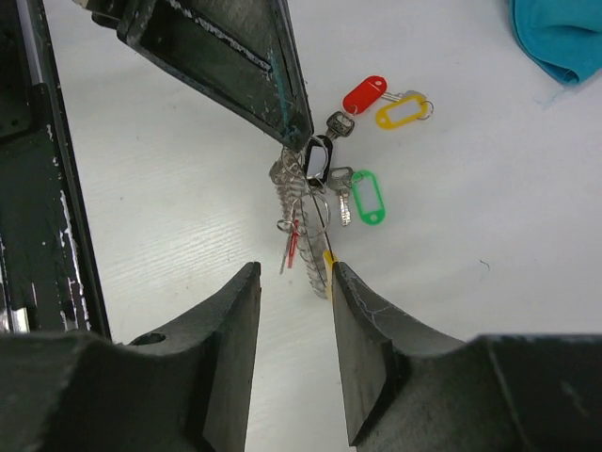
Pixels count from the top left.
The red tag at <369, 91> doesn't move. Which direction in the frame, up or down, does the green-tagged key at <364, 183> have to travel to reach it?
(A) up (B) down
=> A
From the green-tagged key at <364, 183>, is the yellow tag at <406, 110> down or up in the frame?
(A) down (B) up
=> B
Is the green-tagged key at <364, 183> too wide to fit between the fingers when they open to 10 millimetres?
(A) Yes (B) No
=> A
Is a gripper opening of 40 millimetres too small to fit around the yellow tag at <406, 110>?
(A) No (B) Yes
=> A
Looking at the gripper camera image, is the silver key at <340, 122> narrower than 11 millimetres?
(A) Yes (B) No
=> B
